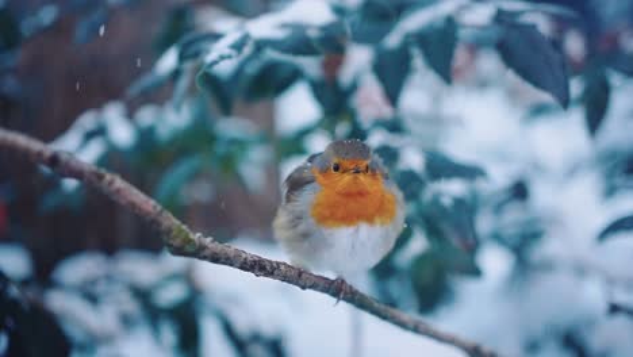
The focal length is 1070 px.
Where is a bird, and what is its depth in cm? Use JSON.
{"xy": [340, 211], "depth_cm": 70.2}
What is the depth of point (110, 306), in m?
0.868
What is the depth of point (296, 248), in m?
0.722
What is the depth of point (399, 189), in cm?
70.9
